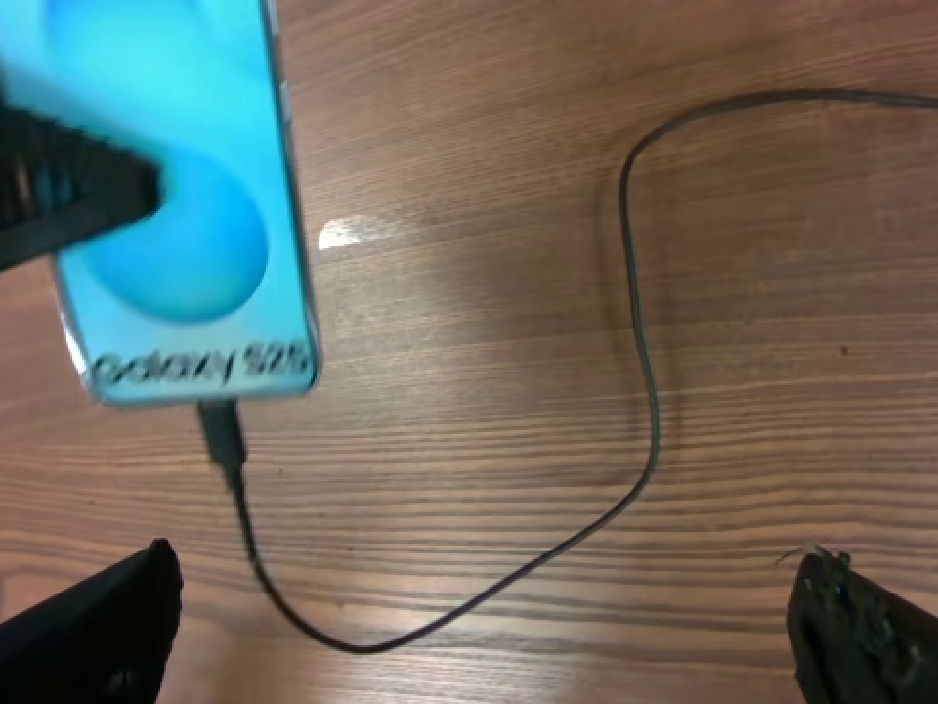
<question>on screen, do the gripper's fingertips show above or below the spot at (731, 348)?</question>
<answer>The gripper's fingertips appear below the spot at (731, 348) in the image.</answer>
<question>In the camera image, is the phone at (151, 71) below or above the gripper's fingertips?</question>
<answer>The phone at (151, 71) appears above the gripper's fingertips in the camera image.</answer>
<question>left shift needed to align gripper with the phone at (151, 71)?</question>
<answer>yes</answer>
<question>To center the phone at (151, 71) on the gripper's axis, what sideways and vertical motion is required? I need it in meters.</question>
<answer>The gripper should go 0.086 meters left and 0.069 meters up.</answer>
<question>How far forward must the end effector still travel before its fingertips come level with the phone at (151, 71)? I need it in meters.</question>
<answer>About 0.104 meters, forward only.</answer>
